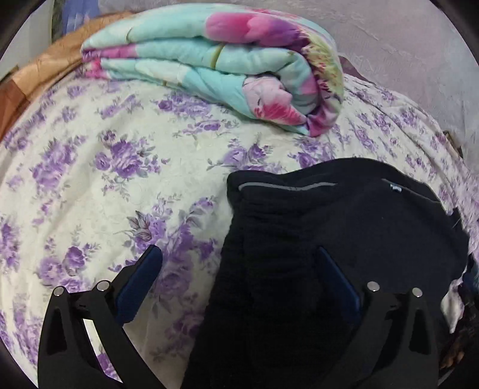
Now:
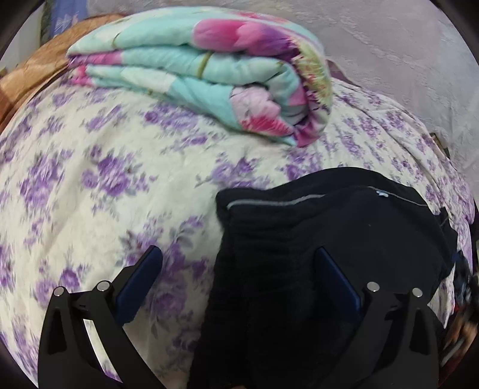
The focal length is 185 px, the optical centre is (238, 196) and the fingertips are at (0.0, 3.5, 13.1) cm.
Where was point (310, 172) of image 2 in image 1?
[322, 161]
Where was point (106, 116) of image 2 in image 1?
[121, 104]
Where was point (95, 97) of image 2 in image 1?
[110, 88]
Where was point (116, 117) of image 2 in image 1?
[130, 104]
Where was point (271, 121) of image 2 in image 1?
[284, 109]
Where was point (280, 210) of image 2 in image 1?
[292, 195]
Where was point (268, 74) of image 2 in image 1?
[279, 63]
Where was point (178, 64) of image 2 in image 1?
[191, 56]
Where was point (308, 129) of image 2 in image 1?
[320, 119]
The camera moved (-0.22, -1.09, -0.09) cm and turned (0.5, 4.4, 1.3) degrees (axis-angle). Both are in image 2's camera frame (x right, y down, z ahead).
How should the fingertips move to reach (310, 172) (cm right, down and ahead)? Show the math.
In image 1: (322, 161)
Lens distortion: too large to triangulate
Estimated depth: about 16.8 cm
Right of the camera: about 6.9 cm
Down from the camera: about -2.3 cm
Offset = (right, down, depth) - fingertips = (6.9, -2.3, 16.8) - (0.0, 3.5, 13.1) = (6.9, -5.8, 3.7) cm
Would closing now pinch that exact spot? no
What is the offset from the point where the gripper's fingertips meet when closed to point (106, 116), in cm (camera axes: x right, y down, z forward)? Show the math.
In image 1: (121, 104)
Lens distortion: too large to triangulate
Estimated depth: about 14.3 cm
Right of the camera: about -13.7 cm
Down from the camera: about -8.3 cm
Offset = (right, down, depth) - fingertips = (-13.7, -8.3, 14.3) - (0.0, 3.5, 13.1) = (-13.7, -11.8, 1.2) cm
Would closing now pinch that exact spot? no
